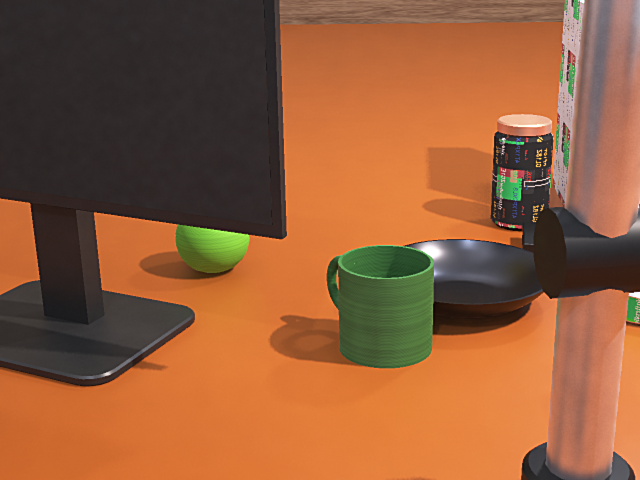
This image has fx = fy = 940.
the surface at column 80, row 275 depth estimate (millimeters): 904
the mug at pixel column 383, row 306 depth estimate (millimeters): 824
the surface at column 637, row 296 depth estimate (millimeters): 906
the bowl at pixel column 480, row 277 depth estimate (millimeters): 1027
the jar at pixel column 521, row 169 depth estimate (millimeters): 1154
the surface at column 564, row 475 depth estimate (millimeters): 616
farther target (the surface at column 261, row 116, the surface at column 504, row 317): surface at column 504, row 317
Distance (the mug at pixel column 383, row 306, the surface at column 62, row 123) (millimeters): 328
